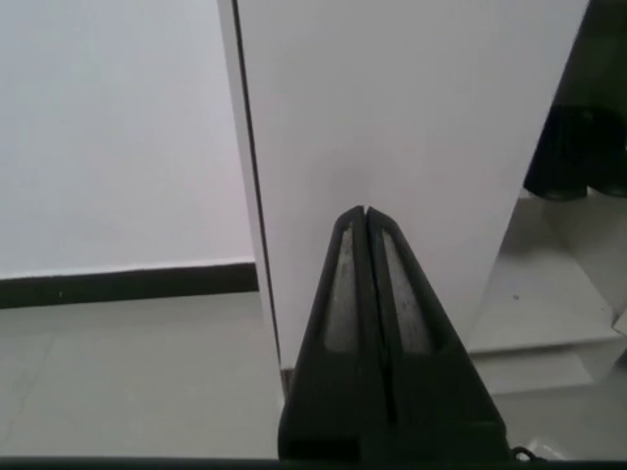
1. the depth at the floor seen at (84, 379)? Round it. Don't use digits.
Sixty centimetres
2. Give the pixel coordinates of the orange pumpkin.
Can't see any orange pumpkin
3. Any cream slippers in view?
No
